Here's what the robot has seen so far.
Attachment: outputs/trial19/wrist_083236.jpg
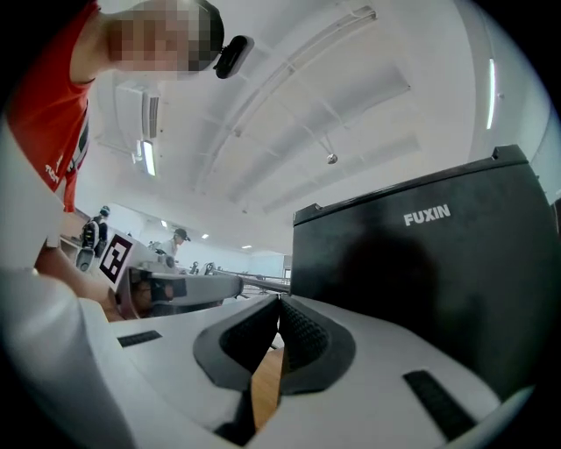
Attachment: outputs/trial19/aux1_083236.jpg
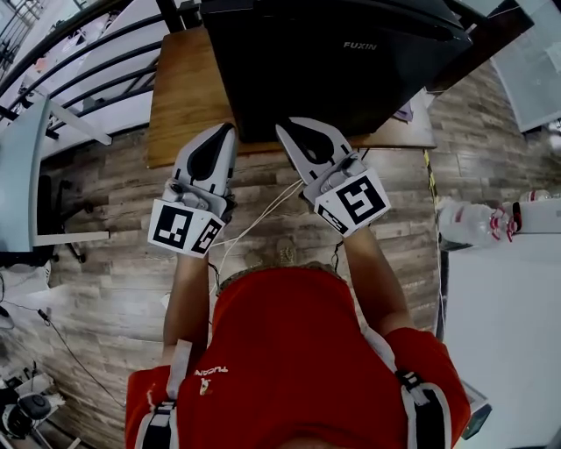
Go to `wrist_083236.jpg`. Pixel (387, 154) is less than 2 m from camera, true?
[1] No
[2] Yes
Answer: [1] No
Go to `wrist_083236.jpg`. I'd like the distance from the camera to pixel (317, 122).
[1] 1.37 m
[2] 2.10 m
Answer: [2] 2.10 m
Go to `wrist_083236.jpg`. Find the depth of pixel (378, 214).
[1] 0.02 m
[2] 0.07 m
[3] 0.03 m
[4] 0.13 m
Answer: [4] 0.13 m
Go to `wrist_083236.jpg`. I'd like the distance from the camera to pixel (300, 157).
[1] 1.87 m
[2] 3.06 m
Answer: [2] 3.06 m
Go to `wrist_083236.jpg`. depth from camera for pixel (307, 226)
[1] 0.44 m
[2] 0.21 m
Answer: [2] 0.21 m
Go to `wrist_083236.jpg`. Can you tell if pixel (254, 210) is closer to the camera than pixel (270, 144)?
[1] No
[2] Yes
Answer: [1] No
